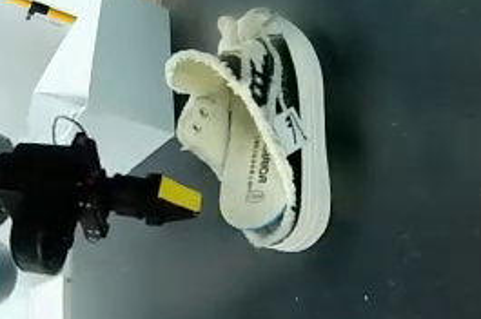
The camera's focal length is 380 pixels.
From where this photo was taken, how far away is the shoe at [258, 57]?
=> approximately 32.3 cm
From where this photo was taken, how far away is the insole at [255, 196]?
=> approximately 32.4 cm
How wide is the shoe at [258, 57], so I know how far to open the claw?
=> approximately 12.8 cm
